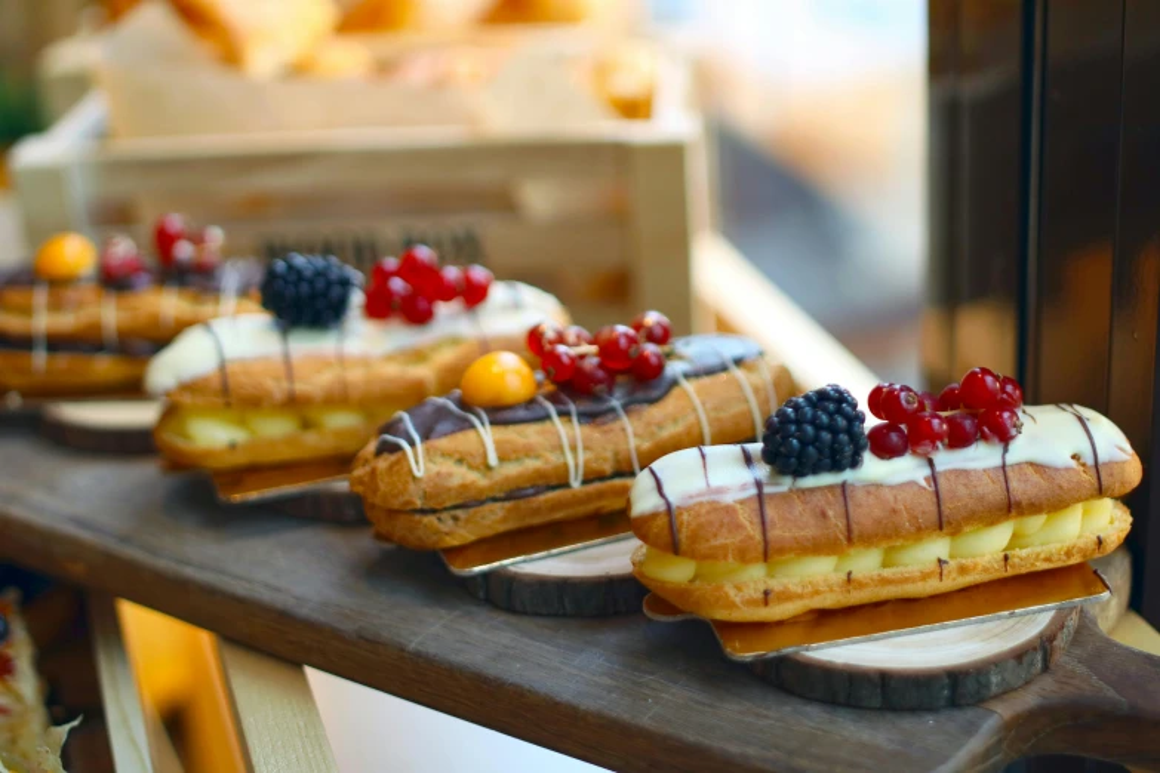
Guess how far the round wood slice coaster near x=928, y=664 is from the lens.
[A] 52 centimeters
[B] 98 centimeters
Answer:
[A]
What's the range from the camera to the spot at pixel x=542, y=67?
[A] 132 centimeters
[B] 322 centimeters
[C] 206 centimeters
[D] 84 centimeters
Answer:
[D]
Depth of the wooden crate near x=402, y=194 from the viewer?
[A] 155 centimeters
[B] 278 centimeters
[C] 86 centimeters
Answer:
[C]
